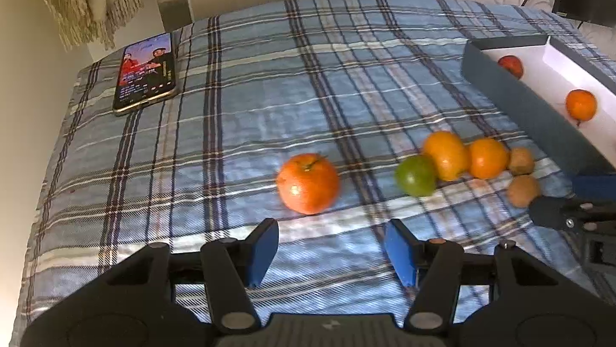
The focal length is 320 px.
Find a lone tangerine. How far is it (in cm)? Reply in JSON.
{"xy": [307, 183], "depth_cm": 19.1}
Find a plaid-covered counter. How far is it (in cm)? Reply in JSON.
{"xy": [248, 123], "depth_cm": 26.8}
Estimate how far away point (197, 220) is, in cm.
20.1
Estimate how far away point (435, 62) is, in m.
0.34
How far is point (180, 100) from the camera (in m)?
0.29
